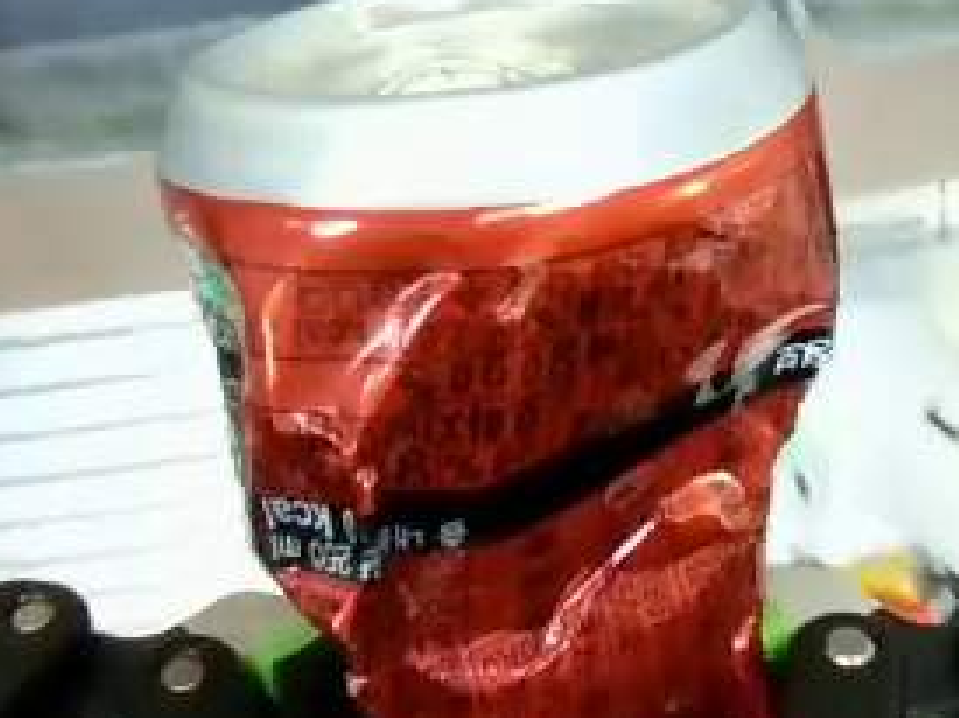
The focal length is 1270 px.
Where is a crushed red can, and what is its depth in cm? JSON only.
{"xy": [505, 218], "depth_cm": 9.4}
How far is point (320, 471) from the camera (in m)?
0.102
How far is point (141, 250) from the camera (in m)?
0.555
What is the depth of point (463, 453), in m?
0.100
